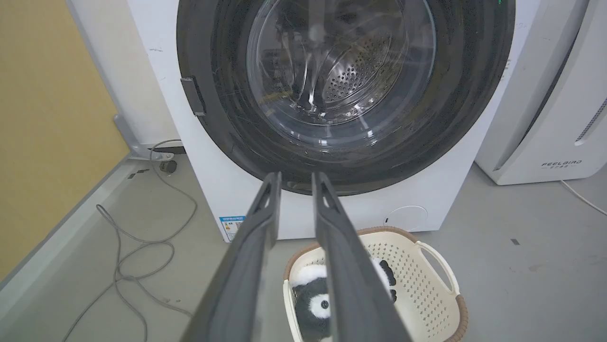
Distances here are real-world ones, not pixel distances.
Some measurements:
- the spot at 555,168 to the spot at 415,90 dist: 73.0 cm
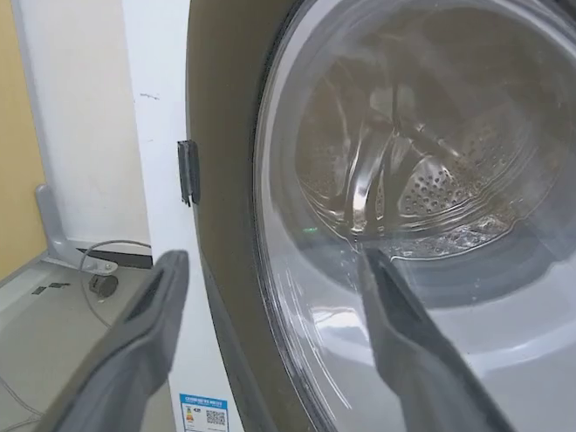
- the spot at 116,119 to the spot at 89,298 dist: 43.8 cm
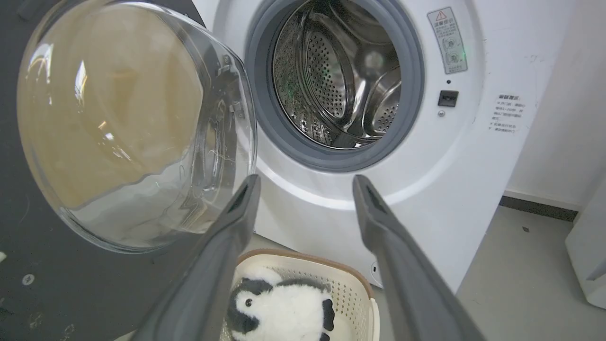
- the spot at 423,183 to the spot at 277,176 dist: 31.9 cm
